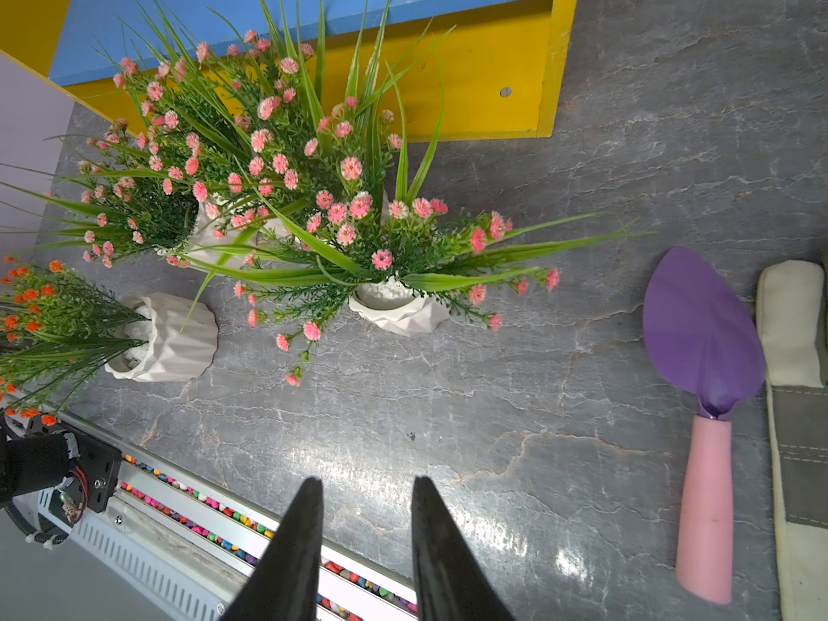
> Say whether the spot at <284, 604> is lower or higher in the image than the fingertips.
Lower.
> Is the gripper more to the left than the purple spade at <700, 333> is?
Yes.
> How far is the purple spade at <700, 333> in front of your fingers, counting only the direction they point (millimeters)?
134 mm.
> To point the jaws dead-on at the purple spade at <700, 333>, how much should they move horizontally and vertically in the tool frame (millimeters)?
218 mm right, 31 mm down.
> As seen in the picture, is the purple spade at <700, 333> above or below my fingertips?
Above.
